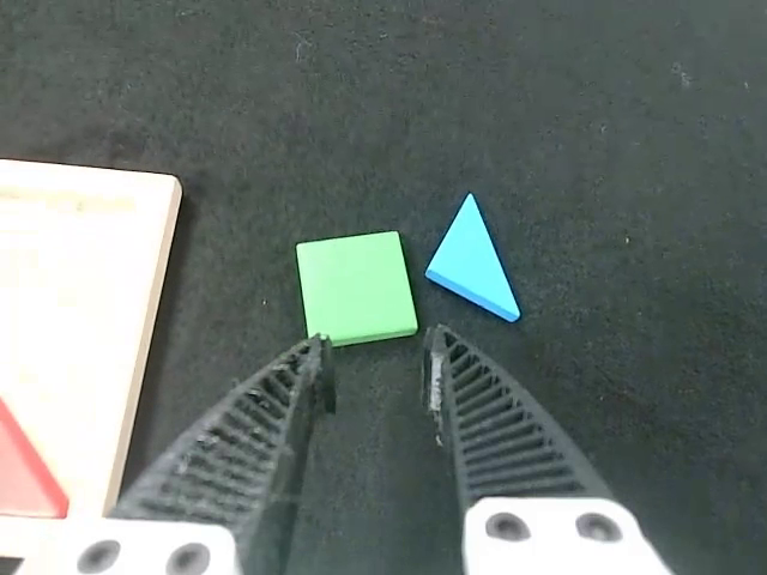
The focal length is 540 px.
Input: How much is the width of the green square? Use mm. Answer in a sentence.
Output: The real width of the green square is roughly 35 mm.
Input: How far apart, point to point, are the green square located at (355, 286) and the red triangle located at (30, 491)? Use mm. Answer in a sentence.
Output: In the real scene, the green square located at (355, 286) and the red triangle located at (30, 491) are separated by 111 mm, point to point.
